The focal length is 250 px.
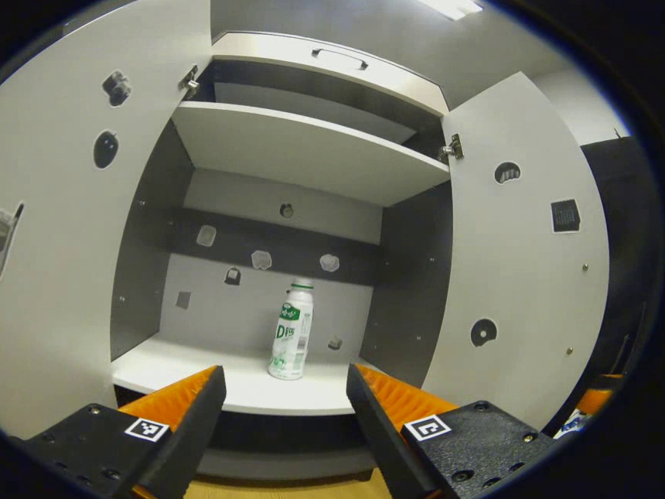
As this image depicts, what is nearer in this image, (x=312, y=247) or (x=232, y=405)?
(x=232, y=405)

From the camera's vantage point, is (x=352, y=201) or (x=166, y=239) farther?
(x=352, y=201)

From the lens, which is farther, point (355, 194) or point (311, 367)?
point (355, 194)

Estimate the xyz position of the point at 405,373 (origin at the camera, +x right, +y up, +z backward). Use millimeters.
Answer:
(148, -258, -399)

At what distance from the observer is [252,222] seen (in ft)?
1.760

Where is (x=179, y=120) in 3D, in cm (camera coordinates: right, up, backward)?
(-23.1, 24.2, -28.8)

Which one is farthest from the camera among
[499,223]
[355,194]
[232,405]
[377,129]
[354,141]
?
[355,194]

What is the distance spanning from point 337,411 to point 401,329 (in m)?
0.232

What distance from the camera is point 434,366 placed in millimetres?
327

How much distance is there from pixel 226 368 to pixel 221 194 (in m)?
0.424

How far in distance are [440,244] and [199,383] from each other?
0.418 m

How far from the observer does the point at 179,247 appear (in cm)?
47.2

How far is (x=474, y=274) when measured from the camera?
1.028 feet

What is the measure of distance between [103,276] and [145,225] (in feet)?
0.527

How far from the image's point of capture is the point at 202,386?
10.0 cm

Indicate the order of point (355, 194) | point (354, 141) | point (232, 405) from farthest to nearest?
1. point (355, 194)
2. point (354, 141)
3. point (232, 405)

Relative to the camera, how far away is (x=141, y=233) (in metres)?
0.291

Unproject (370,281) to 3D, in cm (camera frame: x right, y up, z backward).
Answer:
(9.9, -9.4, -62.9)

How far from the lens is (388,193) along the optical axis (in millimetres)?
549

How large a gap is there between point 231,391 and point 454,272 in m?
0.389

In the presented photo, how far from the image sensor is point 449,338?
32.2cm

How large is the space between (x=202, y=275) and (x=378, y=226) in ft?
1.509

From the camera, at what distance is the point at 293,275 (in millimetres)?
560
